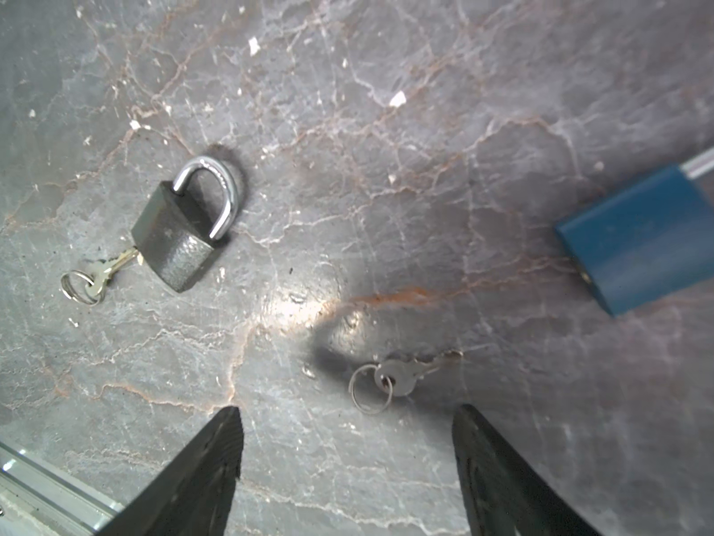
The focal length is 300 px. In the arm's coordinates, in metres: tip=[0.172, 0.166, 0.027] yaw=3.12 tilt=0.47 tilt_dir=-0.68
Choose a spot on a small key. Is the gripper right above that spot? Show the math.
Small key: at (396, 371)
Going straight down, the gripper lands at: (363, 393)
Gap right in the image ≈ 0.013 m
Gap up in the image ≈ 0.011 m
Image right, in the arm's axes = (cos(yaw), sin(yaw)) = (cos(3.12), sin(3.12)) = (-1.000, 0.022)
Image up, in the arm's axes = (-sin(yaw), cos(yaw)) = (-0.022, -1.000)
Move = gap right · image right + gap up · image up = 0.013 · (-1.000, 0.022) + 0.011 · (-0.022, -1.000) = (-0.013, -0.011) m
New position = tip + move = (0.172, 0.166) + (-0.013, -0.011) = (0.159, 0.155) m
Length of the move = √((-0.013)² + (-0.011)²) = 0.017 m
Lined up (within 0.02 m)? 0.017 < 0.02, so yes
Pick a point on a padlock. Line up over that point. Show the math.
Padlock: at (176, 235)
Going straight down, the gripper lands at: (363, 393)
Gap right in the image ≈ -0.069 m
Gap up in the image ≈ 0.054 m
Image right, in the arm's axes = (cos(yaw), sin(yaw)) = (cos(3.12), sin(3.12)) = (-1.000, 0.022)
Image up, in the arm's axes = (-sin(yaw), cos(yaw)) = (-0.022, -1.000)
Move = gap right · image right + gap up · image up = -0.069 · (-1.000, 0.022) + 0.054 · (-0.022, -1.000) = (0.068, -0.056) m
New position = tip + move = (0.172, 0.166) + (0.068, -0.056) = (0.240, 0.110) m
Length of the move = √(0.068² + (-0.056)²) = 0.088 m
Lined up before moving (within 0.02 m)? 0.088 ≥ 0.02, so no
